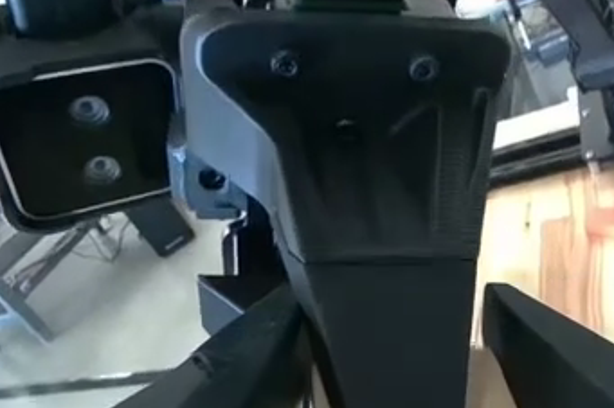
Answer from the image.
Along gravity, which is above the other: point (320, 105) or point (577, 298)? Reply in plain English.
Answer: Point (320, 105) is higher.
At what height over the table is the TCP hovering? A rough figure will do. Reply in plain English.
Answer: I'd estimate 345 mm.
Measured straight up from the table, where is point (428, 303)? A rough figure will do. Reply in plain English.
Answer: Its height is 357 mm.
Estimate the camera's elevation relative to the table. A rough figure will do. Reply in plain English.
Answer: It's 413 mm up.
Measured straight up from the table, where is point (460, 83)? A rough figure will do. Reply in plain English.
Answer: It's 374 mm up.
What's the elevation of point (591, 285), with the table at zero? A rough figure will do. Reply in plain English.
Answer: Its height is 0 mm.
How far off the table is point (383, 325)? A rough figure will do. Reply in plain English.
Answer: It's 359 mm up.
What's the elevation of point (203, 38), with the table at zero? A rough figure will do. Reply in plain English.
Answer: Its height is 403 mm.
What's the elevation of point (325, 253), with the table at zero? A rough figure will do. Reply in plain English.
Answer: Its height is 369 mm.
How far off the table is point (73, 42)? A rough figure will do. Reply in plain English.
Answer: It's 412 mm up.
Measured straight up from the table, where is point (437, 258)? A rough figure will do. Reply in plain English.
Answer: Its height is 360 mm.
